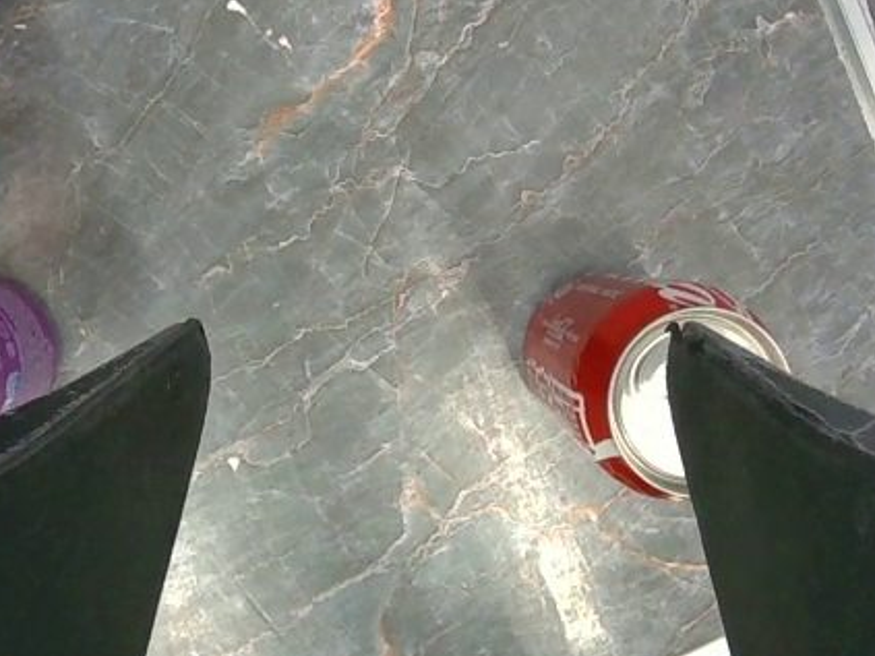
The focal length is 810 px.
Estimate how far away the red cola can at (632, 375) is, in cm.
23.7
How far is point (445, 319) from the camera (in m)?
0.34
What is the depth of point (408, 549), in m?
0.34
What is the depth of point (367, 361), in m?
0.33
